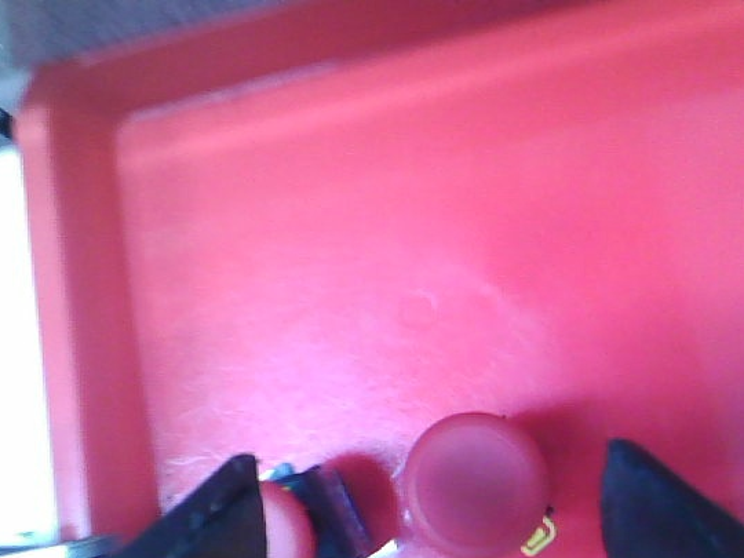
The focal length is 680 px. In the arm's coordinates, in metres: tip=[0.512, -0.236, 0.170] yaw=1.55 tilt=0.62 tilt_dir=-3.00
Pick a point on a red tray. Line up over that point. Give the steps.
Red tray: at (331, 226)
Going straight down, the gripper lands at: (469, 496)
Offset right in the picture ≈ -0.057 m
Offset up in the picture ≈ 0.106 m
Picture right, in the arm's axes = (cos(yaw), sin(yaw)) = (cos(1.55), sin(1.55)) = (0.021, 1.000)
Picture up, in the arm's axes = (-sin(yaw), cos(yaw)) = (-1.000, 0.021)
Move = offset right × picture right + offset up × picture up = -0.057 × (0.021, 1.000) + 0.106 × (-1.000, 0.021) = (-0.107, -0.055) m
New position = tip + move = (0.512, -0.236) + (-0.107, -0.055) = (0.405, -0.291) m
Distance to move = √((-0.107)² + (-0.055)²) = 0.120 m
Already lined up (within 0.02 m)? 0.120 ≥ 0.02, so no
